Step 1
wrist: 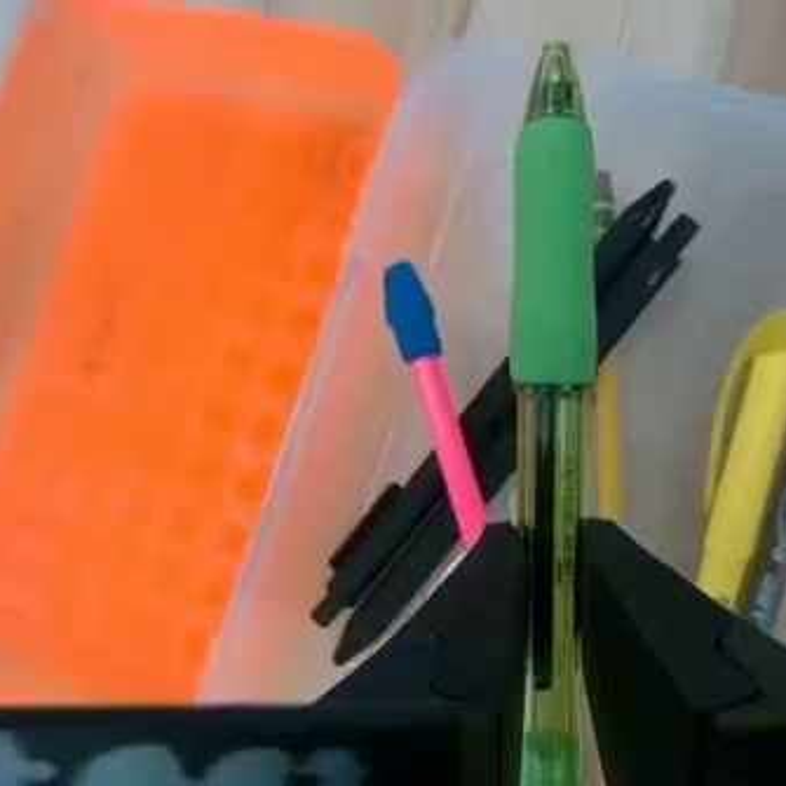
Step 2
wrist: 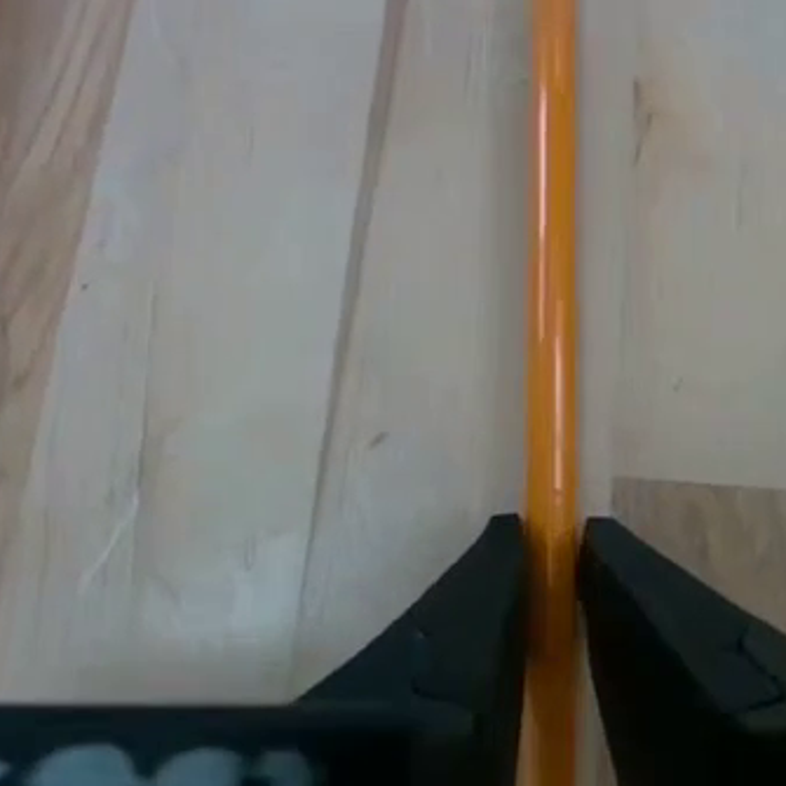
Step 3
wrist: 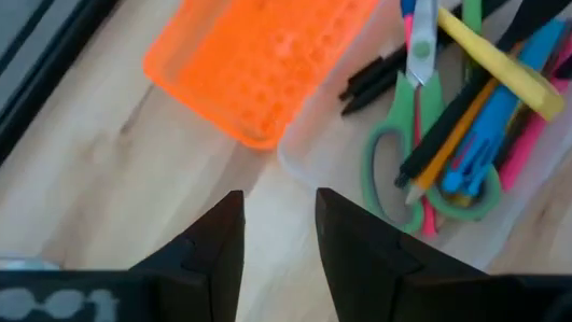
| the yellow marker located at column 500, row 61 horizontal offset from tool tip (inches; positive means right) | +5.1 |
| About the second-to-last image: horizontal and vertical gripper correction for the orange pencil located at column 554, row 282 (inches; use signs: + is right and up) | [-0.1, +1.6] |
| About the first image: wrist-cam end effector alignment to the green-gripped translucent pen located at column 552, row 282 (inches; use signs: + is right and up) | [-0.1, +1.6] |
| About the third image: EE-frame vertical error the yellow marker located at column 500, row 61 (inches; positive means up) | +1.3 |
